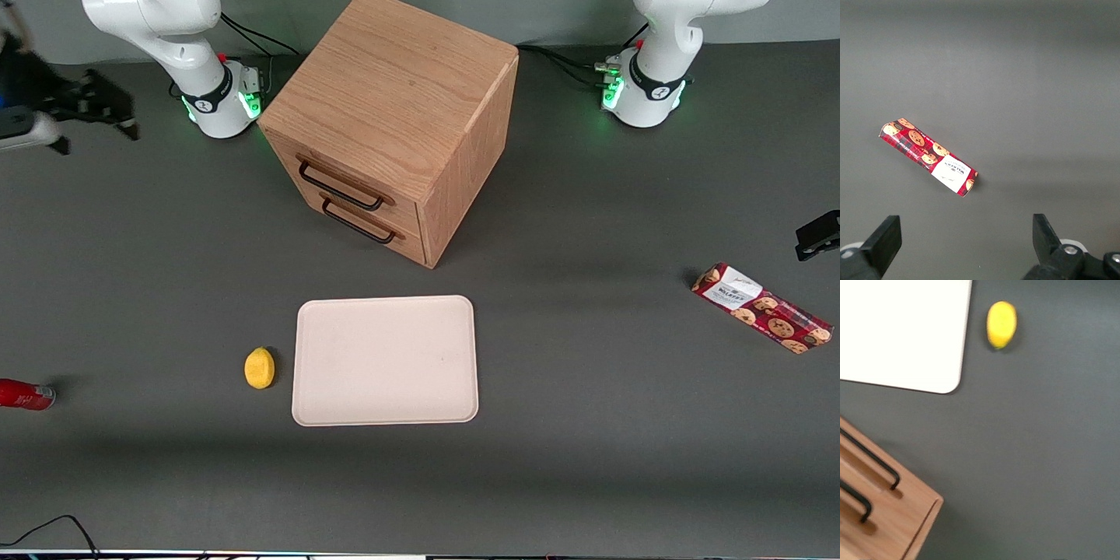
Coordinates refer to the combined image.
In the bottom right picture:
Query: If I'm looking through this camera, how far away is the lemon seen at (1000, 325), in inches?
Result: 22.6 inches.
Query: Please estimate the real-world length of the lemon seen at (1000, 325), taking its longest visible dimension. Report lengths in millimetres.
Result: 87 millimetres.
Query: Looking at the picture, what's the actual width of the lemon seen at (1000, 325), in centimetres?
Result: 5.9 centimetres.
